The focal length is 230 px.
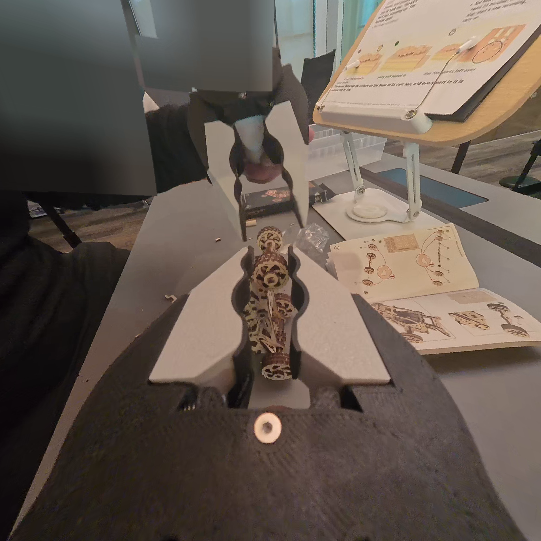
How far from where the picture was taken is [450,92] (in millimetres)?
241

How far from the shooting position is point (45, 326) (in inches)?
10.47

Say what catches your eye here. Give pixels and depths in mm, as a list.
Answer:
- book stand (381,116): 284 mm

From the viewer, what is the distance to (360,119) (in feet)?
1.072

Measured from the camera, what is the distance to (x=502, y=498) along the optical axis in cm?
14.6

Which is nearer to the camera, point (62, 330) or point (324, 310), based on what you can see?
point (324, 310)

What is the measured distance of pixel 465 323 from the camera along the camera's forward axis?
0.724ft

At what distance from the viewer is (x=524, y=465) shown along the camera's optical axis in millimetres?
156

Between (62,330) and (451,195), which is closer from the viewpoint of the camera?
(62,330)

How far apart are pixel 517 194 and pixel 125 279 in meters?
0.741

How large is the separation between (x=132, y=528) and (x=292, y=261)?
10.4 centimetres

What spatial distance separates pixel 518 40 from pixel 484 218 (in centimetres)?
25.6

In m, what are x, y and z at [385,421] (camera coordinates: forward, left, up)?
(0.054, -0.027, -0.036)

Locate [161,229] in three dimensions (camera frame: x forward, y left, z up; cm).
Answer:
(51.5, 24.6, 9.2)

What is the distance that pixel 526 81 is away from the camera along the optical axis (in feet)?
0.655

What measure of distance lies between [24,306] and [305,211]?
325mm

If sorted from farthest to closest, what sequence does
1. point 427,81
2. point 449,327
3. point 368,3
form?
point 368,3 → point 427,81 → point 449,327

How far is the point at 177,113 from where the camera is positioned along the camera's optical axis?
0.271 m
